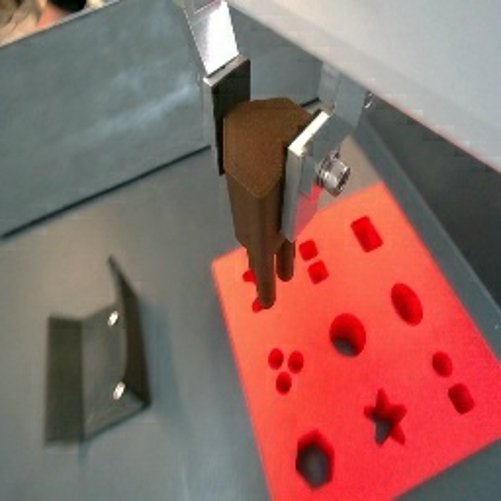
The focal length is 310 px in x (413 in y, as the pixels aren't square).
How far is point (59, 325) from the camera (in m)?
0.383
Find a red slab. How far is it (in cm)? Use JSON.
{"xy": [368, 327], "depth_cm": 31.1}
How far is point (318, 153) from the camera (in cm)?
10.7
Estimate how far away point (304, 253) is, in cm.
36.9
